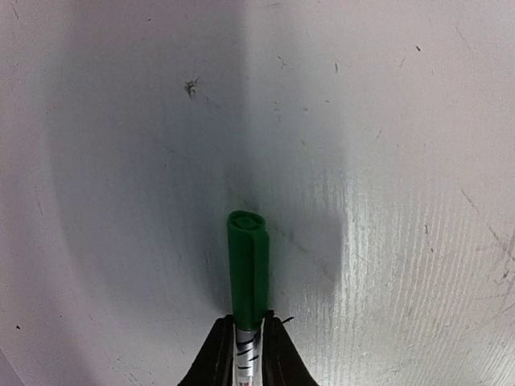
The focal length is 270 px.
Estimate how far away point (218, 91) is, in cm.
8.3
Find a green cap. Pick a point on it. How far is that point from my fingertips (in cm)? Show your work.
Where the fingertips would meet: at (251, 326), depth ≈ 9.4 cm
Green cap: at (249, 241), depth ≈ 8.5 cm
Ahead = object depth − fingertip depth = 8.5 − 9.4 = -0.9 cm
Right of the fingertips ≈ -0.1 cm
Down from the fingertips ≈ -3.5 cm
Total distance = √(ahead² + right² + down²) = √((-0.9)² + (-0.1)² + (-3.5)²) = 3.6 cm
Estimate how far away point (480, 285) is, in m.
0.090
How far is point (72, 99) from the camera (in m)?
0.088
